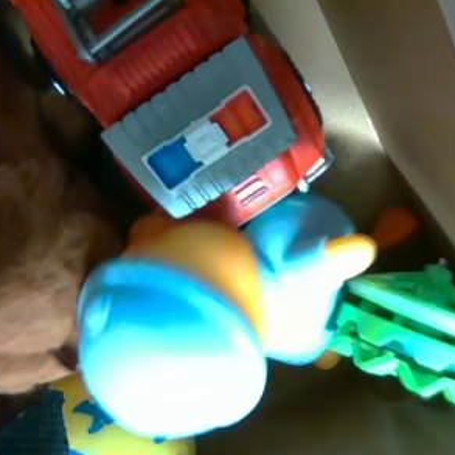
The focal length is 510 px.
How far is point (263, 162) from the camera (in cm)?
11.7
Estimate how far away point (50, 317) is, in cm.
12.7
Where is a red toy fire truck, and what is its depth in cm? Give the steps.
Location: (188, 84)
Endpoints: (92, 111), (246, 11)
Span in the image = sqrt((246 - 92)**2 + (111 - 11)**2) = 184 px
Real span ~ 4.2 cm
Depth = focal length * real span / span in the image = 510 * 4.2 / 184 = 11.6 cm
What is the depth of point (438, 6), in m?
0.088
